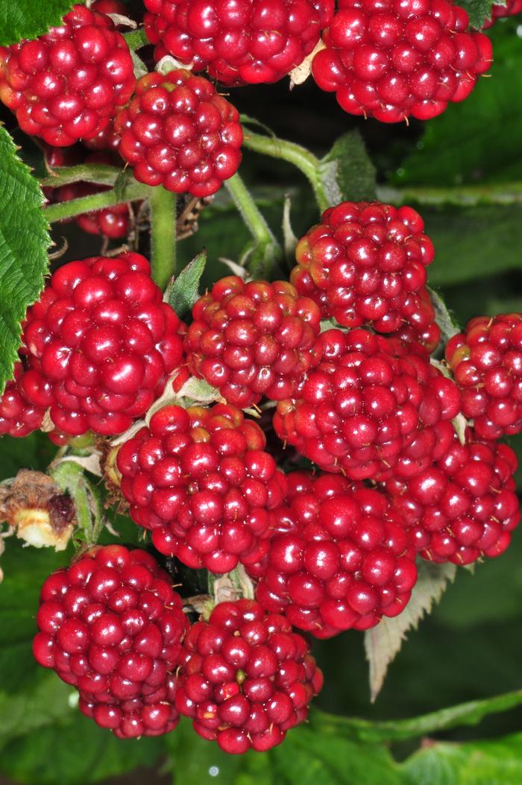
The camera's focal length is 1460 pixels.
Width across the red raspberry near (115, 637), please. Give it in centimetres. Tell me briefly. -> About 1.8 cm.
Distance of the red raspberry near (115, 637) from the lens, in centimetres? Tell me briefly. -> Looks like 16.2 cm.
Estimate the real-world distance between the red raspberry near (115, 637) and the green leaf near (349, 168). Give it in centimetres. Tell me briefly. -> Roughly 7.2 cm.
